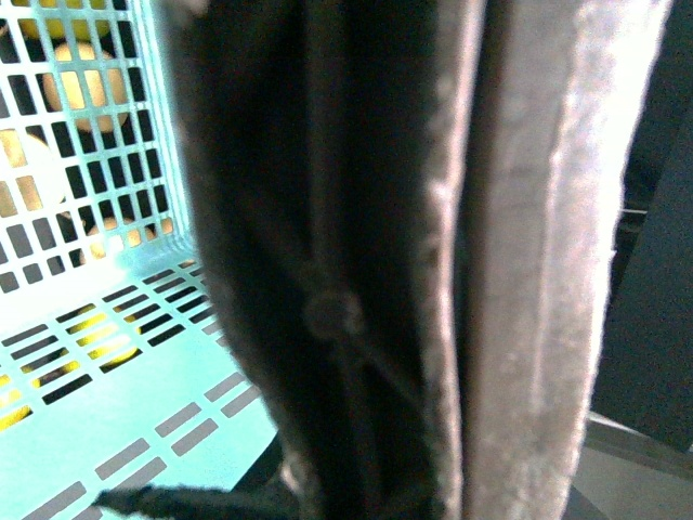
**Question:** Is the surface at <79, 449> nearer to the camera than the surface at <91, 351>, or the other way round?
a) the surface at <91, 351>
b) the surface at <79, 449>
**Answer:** b)

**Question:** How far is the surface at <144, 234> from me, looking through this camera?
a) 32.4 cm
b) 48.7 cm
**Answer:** a)

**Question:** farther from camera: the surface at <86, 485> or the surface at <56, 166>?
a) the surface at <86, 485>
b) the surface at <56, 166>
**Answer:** b)

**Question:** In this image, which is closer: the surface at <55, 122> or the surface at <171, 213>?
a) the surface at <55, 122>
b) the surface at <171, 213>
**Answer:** a)

